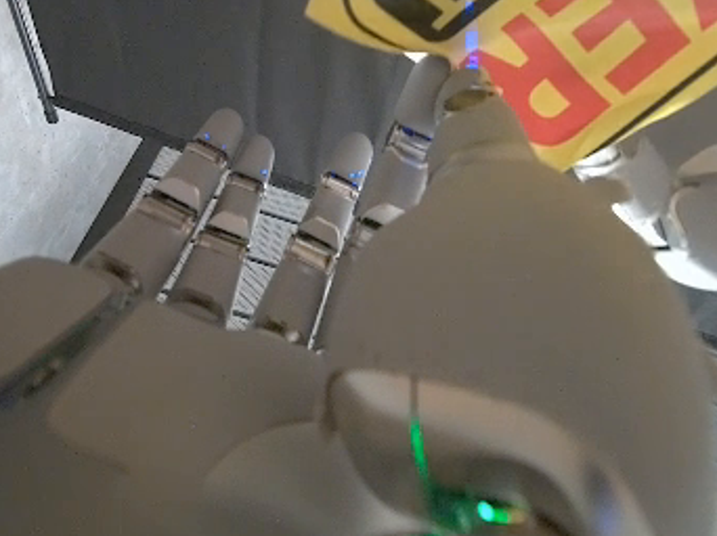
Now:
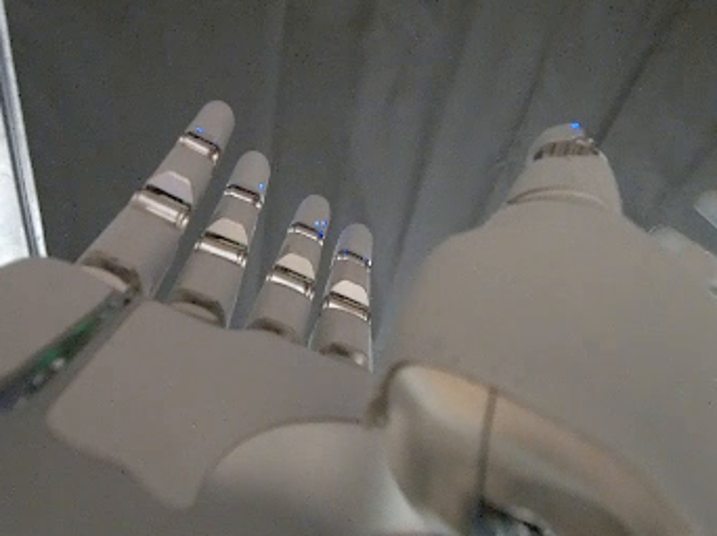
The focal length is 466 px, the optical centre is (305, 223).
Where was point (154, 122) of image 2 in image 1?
out of view
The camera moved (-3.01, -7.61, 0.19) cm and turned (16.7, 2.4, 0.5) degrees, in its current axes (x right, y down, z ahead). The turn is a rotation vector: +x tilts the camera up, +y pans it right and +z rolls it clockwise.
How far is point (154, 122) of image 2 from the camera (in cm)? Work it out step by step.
Match in image 1: out of view, so can't triangulate
Depth by eye ≈ 64.1 cm
